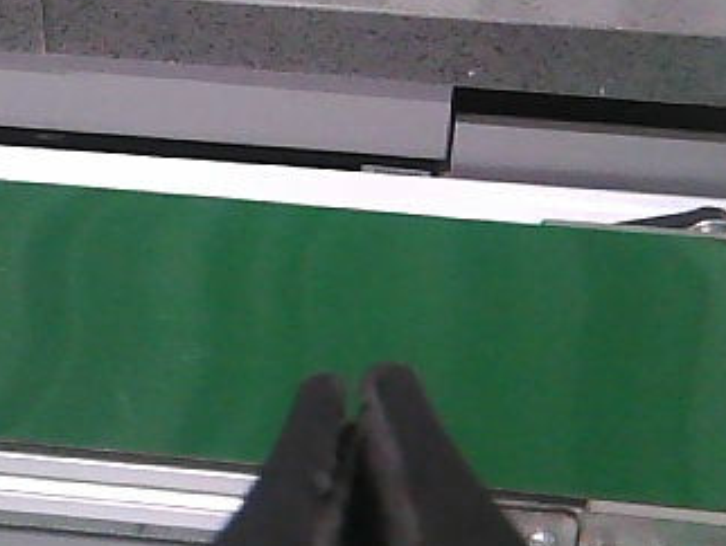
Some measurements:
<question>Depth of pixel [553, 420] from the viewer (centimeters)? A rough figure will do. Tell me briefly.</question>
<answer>Approximately 32 cm.</answer>
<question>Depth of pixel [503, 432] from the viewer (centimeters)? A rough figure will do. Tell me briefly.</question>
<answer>Approximately 32 cm.</answer>
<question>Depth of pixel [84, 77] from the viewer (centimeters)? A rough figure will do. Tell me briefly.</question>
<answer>Approximately 60 cm.</answer>
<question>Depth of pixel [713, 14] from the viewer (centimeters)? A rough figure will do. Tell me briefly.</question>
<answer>Approximately 59 cm.</answer>
